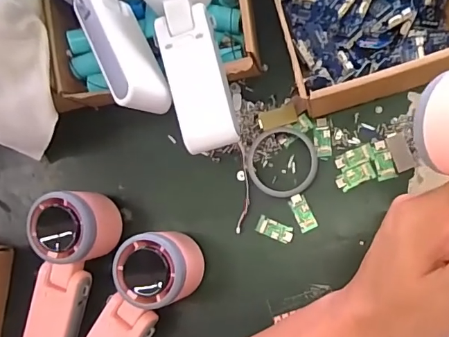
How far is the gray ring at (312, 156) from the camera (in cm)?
37.3
